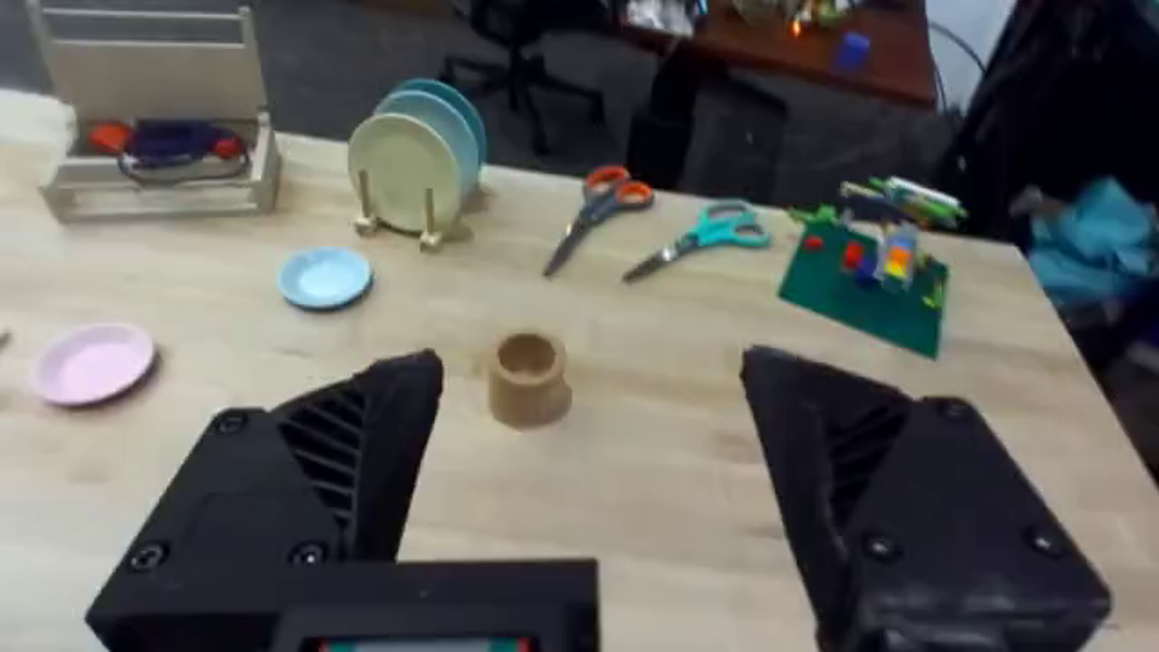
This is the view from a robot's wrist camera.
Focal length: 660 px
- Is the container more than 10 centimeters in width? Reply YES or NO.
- NO
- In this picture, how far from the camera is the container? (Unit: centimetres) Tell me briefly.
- Relative to the camera, the container sits at a depth of 48.9 centimeters.
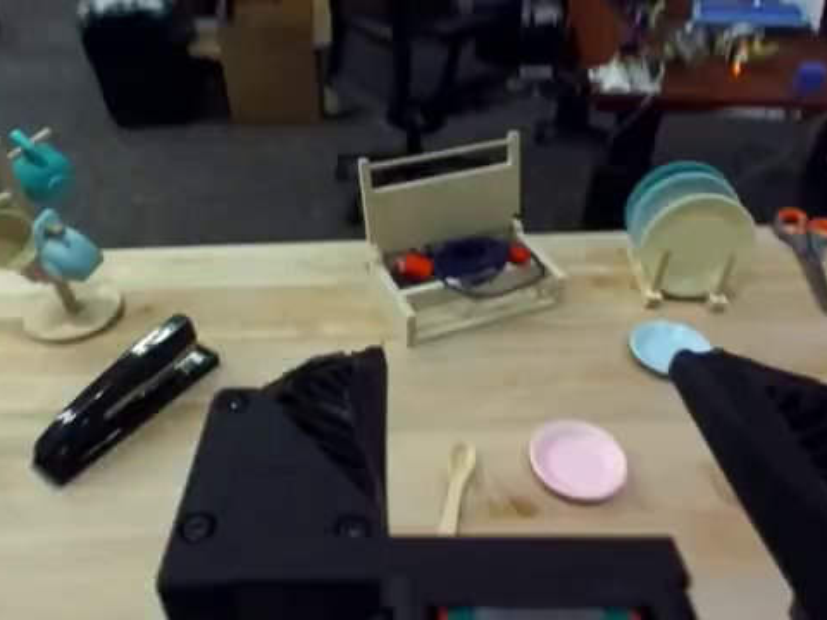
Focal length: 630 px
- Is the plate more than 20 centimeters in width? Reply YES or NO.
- NO
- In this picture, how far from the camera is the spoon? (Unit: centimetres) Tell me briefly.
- Relative to the camera, the spoon sits at a depth of 51.3 centimeters.
